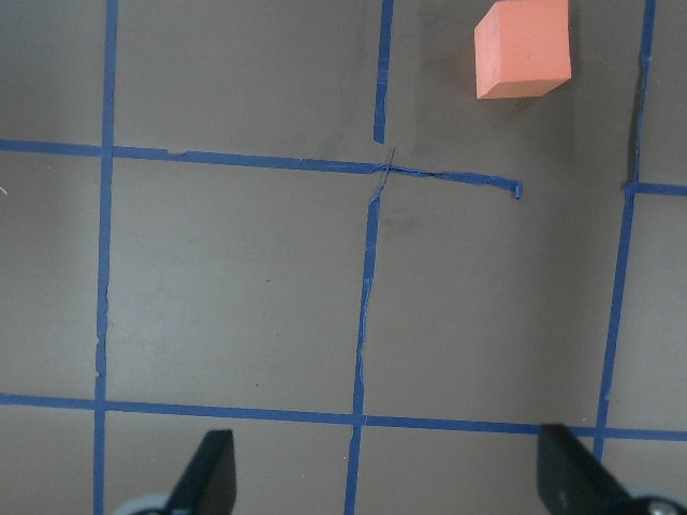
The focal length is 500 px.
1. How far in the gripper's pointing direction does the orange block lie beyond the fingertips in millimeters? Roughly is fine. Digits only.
255
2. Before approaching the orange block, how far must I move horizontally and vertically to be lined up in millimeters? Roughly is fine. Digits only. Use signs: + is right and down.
+125, -198
